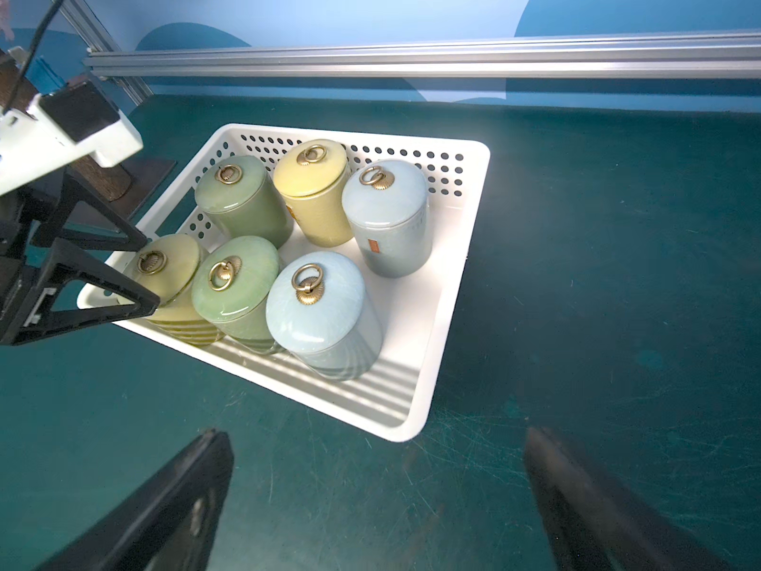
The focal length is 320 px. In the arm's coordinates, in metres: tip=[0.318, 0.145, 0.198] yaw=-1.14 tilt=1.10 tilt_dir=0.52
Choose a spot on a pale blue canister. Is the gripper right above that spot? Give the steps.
Pale blue canister: pixel (322, 319)
Where the gripper would land: (417, 499)
Gap right in the image ≈ -0.055 m
Gap up in the image ≈ 0.099 m
Image right, in the arm's axes = (cos(yaw), sin(yaw)) = (cos(-1.14), sin(-1.14)) = (0.418, -0.909)
Image up, in the arm's axes = (-sin(yaw), cos(yaw)) = (0.909, 0.418)
Move = gap right · image right + gap up · image up = -0.055 · (0.418, -0.909) + 0.099 · (0.909, 0.418) = (0.067, 0.091) m
New position = tip + move = (0.318, 0.145) + (0.067, 0.091) = (0.385, 0.236) m
Distance to move = √(0.067² + 0.091²) = 0.113 m
Lined up (within 0.02 m)? 0.113 ≥ 0.02, so no
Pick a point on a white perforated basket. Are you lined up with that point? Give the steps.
White perforated basket: pixel (383, 401)
Where the gripper would land: (417, 499)
Gap right in the image ≈ -0.025 m
Gap up in the image ≈ 0.070 m
Image right, in the arm's axes = (cos(yaw), sin(yaw)) = (cos(-1.14), sin(-1.14)) = (0.418, -0.909)
Image up, in the arm's axes = (-sin(yaw), cos(yaw)) = (0.909, 0.418)
Move = gap right · image right + gap up · image up = -0.025 · (0.418, -0.909) + 0.070 · (0.909, 0.418) = (0.053, 0.052) m
New position = tip + move = (0.318, 0.145) + (0.053, 0.052) = (0.371, 0.197) m
Distance to move = √(0.053² + 0.052²) = 0.074 m
Lined up (within 0.02 m)? 0.074 ≥ 0.02, so no
